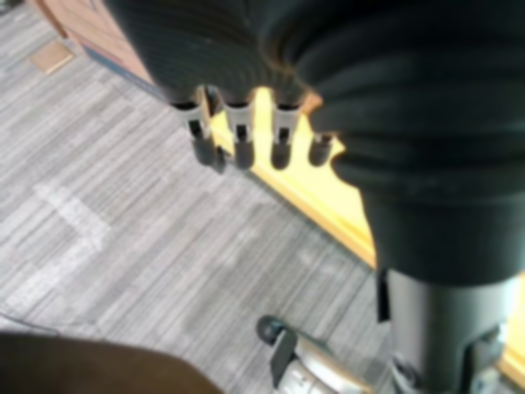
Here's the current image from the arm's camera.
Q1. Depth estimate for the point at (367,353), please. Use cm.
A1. 51.1

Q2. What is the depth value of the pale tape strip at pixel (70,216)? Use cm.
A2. 61.4

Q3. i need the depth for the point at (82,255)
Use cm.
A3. 57.3

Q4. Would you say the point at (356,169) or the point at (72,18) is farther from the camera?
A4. point at (72,18)

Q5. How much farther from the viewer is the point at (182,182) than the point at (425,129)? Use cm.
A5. 59.8

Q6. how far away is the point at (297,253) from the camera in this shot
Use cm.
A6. 57.3

